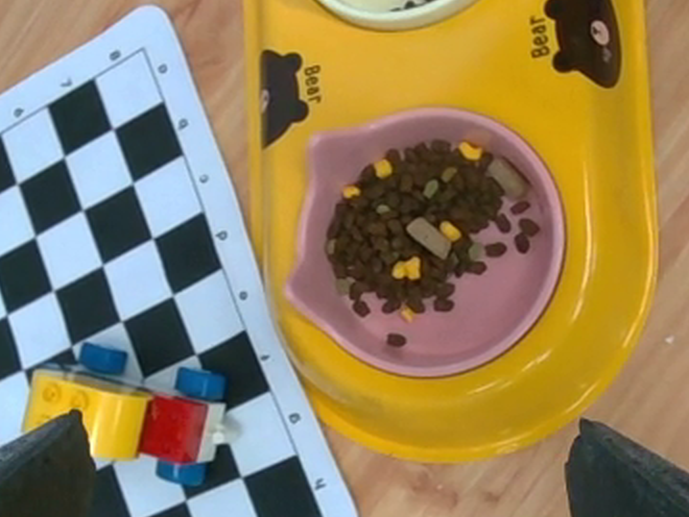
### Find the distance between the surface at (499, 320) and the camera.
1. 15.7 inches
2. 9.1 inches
1

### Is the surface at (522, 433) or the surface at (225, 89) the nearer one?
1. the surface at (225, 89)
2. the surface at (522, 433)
2

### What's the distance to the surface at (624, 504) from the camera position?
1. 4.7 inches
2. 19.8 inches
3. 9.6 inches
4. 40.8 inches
1

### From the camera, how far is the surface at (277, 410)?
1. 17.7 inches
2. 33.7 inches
1

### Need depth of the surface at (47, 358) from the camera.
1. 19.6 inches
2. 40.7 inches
1

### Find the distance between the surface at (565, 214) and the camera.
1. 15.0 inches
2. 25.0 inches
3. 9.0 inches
1

